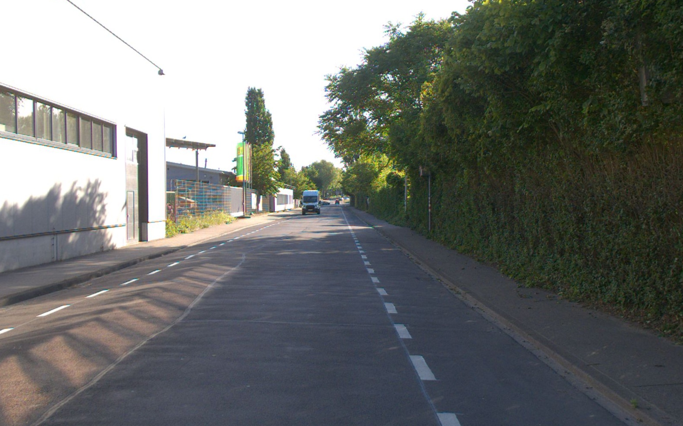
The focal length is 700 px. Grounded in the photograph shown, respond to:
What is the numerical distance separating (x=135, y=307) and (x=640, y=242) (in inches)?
270

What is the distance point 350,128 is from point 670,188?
26884mm

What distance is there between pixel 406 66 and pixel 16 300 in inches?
797

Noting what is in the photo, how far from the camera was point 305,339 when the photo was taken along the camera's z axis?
7.52 metres

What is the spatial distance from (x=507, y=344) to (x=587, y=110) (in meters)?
3.85

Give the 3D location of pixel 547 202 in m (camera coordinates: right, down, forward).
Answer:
(3.78, -0.18, 12.68)

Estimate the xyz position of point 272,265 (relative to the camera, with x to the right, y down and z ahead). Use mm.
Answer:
(-1519, 1108, 15374)

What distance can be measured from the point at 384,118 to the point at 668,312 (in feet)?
74.7

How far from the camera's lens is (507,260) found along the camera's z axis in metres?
15.5

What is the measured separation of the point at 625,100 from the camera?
27.2 feet

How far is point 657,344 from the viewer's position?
277 inches

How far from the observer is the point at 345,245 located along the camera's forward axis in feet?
72.3

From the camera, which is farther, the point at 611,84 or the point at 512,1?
the point at 611,84

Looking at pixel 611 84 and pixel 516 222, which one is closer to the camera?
pixel 611 84

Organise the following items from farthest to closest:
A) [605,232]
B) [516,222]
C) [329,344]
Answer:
[516,222]
[605,232]
[329,344]

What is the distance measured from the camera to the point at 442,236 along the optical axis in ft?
84.4

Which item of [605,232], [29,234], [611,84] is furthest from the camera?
[29,234]

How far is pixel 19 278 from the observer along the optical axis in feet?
48.7

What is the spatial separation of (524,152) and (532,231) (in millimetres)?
1645

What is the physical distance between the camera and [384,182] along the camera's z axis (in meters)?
60.0

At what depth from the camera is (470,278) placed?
13.5 meters

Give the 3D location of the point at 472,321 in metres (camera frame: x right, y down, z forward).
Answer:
(1.67, 1.32, 8.82)

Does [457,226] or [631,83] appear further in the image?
[457,226]
